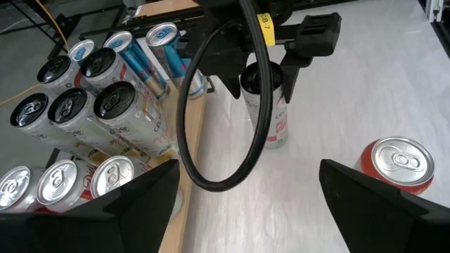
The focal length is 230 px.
(1) Moving at the same steady speed straight from the camera, which could the gripper reach first, the blue can at column 121, row 42 or the silver lid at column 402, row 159?
Solution: The silver lid
(2) Nudging the silver lid so it sits further from the image's vertical centre line means moving it which way, right or left?
Solution: Right
(3) Judging sizes from this photo as if everything were the same distance away, would you overestimate or underestimate the size of the silver lid relative to the blue can at column 121, row 42?
Solution: Overestimate
(4) If a tape measure were stretched from the silver lid to the silver-topped can at column 63, row 190, which way would it unroll in the image, left or right?
Solution: Left
(5) Taking the top-left corner as the origin, which would have the minimum y pixel coordinate, the blue can at column 121, row 42 or the silver-topped can at column 63, row 190?
Solution: The blue can
(6) With a gradient filter shading the lower part of the frame, which of the blue can at column 121, row 42 or the silver-topped can at column 63, row 190 receives heavier shading?
Solution: The silver-topped can
